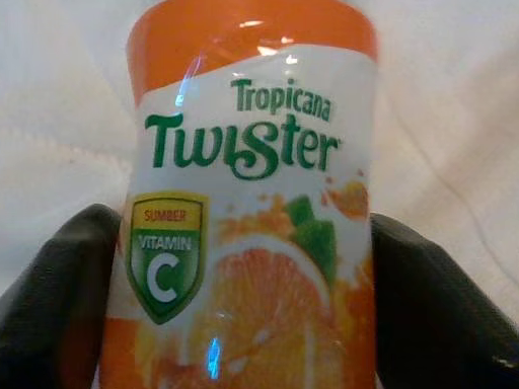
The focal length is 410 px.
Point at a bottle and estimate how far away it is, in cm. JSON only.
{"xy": [251, 213], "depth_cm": 6.9}
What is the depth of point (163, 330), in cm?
6.7
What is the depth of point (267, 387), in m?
0.06
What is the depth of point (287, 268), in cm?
6.7
